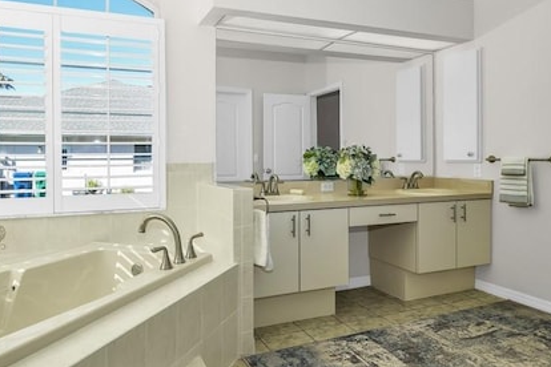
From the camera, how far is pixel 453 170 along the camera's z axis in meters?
3.74

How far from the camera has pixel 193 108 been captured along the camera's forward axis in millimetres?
2851

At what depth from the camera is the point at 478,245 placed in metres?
3.44

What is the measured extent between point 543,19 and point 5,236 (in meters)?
3.81

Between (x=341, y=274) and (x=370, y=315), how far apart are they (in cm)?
39

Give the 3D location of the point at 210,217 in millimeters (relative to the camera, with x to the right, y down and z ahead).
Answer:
(-416, 214, 2612)

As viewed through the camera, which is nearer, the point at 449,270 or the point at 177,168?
the point at 177,168

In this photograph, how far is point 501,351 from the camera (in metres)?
2.47

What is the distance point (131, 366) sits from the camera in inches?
54.7

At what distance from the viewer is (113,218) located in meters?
2.65

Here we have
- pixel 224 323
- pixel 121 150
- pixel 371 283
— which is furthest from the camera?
pixel 371 283

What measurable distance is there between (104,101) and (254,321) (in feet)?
5.66

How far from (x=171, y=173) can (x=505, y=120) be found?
2539 mm

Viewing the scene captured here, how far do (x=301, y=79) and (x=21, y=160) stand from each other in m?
2.07

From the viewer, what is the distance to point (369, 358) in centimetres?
235

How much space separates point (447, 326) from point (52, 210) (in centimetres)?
263

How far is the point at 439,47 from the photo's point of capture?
12.1 ft

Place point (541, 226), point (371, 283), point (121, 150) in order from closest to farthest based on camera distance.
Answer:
point (121, 150) → point (541, 226) → point (371, 283)

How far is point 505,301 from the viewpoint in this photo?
131 inches

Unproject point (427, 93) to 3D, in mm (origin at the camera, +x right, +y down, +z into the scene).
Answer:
(1347, -807, 3831)

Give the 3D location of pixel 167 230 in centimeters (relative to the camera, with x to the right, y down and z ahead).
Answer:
(-75, 32, 281)

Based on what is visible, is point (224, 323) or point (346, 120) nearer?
point (224, 323)

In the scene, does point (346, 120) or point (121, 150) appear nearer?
point (121, 150)
